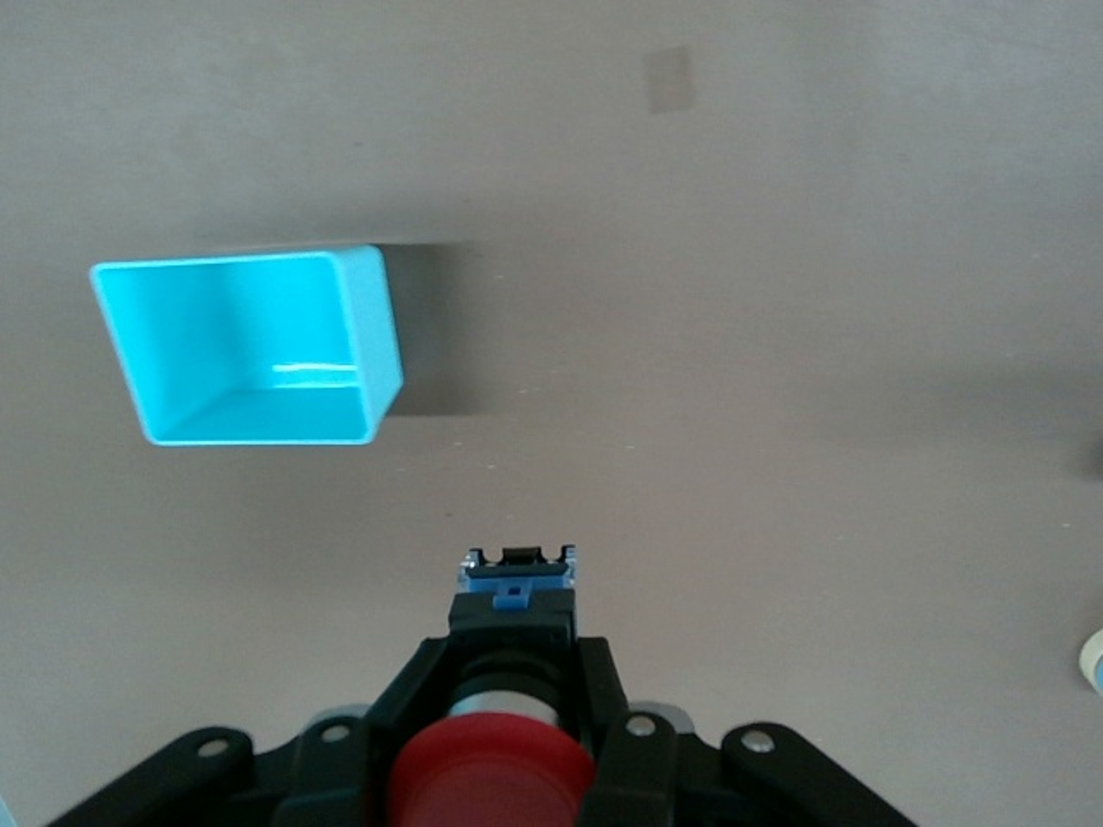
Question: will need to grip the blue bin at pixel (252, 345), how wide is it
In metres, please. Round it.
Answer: 0.16

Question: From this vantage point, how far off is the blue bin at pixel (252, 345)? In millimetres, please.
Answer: 441

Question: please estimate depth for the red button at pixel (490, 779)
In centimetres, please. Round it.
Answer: 11

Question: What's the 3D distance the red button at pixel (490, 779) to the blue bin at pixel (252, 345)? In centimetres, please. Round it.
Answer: 40

